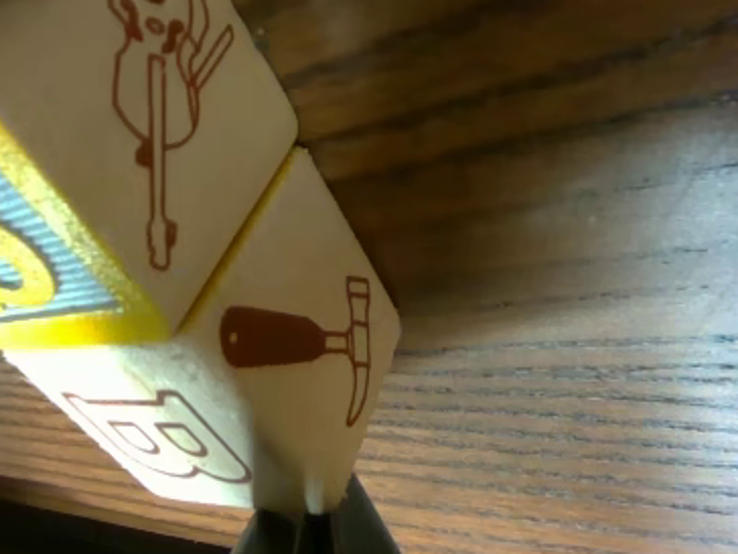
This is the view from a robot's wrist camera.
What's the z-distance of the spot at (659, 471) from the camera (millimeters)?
101 mm
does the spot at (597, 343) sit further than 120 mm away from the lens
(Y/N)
N
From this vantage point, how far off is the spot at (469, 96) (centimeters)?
6.6 cm
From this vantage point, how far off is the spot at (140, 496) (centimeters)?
18.2 cm
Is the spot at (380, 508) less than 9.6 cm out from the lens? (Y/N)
N
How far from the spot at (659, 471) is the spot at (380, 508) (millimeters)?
59 mm
